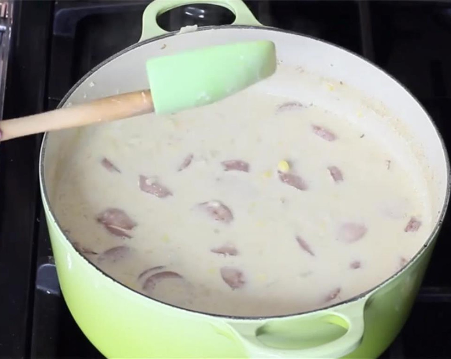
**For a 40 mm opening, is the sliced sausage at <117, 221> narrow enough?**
yes

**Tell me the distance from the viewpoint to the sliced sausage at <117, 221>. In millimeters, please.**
842 mm

